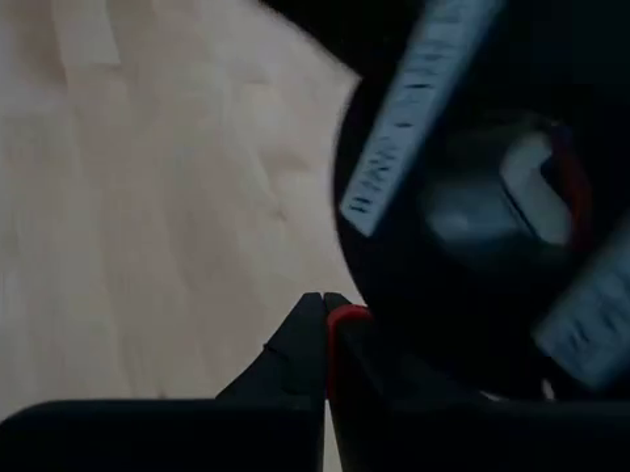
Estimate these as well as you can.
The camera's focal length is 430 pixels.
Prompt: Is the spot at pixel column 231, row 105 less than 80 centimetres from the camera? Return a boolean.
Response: True

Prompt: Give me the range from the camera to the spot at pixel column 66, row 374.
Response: Roughly 21.1 centimetres.

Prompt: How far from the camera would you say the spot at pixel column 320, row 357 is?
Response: Roughly 7.0 centimetres.

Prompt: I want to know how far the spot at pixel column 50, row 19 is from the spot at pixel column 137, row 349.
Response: Roughly 28.8 centimetres.

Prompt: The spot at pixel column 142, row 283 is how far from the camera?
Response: Roughly 25.3 centimetres.

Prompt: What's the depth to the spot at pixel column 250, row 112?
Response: Roughly 36.8 centimetres.

